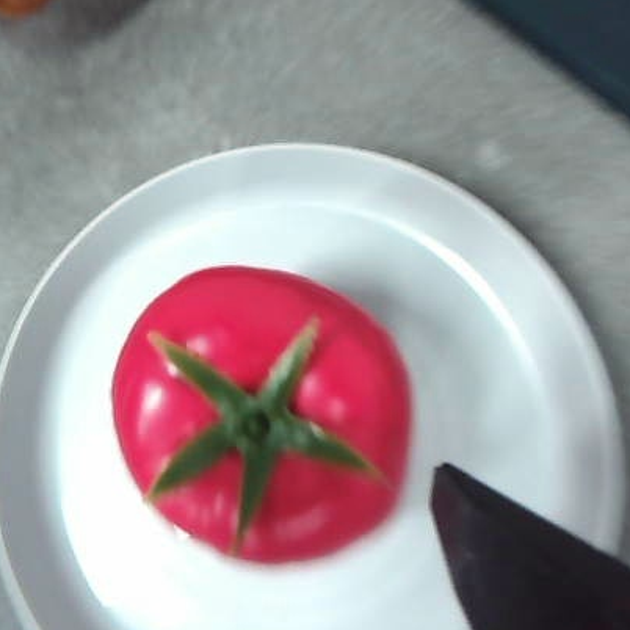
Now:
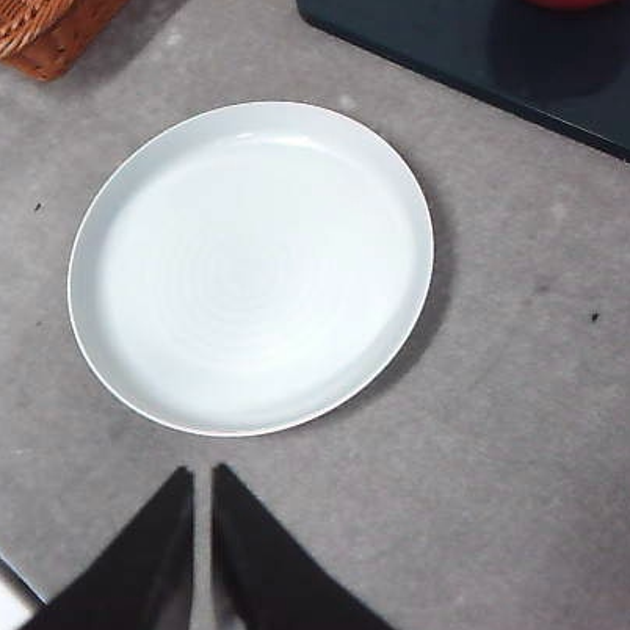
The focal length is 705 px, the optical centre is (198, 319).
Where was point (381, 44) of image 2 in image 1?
[574, 59]
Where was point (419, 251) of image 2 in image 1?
[575, 501]
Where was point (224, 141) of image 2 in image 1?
[270, 194]
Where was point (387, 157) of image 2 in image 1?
[551, 304]
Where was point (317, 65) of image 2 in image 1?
[450, 70]
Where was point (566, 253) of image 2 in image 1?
out of view
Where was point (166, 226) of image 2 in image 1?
hidden
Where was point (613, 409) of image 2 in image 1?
out of view
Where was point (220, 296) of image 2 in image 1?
hidden
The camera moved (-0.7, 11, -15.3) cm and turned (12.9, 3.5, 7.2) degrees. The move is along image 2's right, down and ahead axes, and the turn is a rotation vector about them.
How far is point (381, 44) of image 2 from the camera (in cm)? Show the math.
Match in image 1: (574, 59)
Lens distortion: small
With the camera's turn undone = (574, 59) rotated by (-12.9, -3.5, -7.2) degrees = (478, 195)
Disparity in y = 195 − 44 = 151 px
Pixels from centre = 195 − 319 = -124 px
Depth = (focal length × move down − pixels from centre × move ahead) ÷ disparity = (705 × 11 − (-124) × (-15.3)) ÷ 151 = (7755 − 1897.2) ÷ 151 = 5857.8 ÷ 151 = 38.8 cm
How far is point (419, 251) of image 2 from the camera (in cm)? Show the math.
Match in image 1: (575, 501)
Lens distortion: small
With the camera's turn undone = (575, 501) rotated by (-12.9, -3.5, -7.2) degrees = (579, 624)
Disparity in y = 624 − 251 = 373 px
Pixels from centre = 624 − 319 = 305 px
Depth = (focal length × move down − pixels from centre × move ahead) ÷ disparity = (705 × 11 − 305 × (-15.3)) ÷ 373 = (7755 − (-4666.5)) ÷ 373 = 12421.5 ÷ 373 = 33.3 cm
